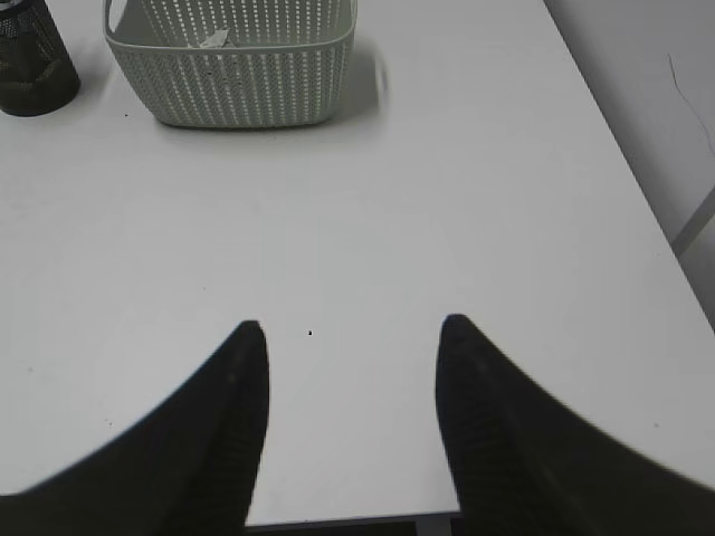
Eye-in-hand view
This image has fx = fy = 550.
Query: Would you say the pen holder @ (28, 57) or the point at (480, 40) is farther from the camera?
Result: point at (480, 40)
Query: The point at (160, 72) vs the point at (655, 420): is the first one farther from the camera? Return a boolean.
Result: true
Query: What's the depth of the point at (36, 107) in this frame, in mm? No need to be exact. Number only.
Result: 503
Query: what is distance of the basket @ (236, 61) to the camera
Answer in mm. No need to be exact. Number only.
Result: 430
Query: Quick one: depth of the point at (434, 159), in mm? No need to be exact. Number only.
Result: 473
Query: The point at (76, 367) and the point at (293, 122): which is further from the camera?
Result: point at (293, 122)
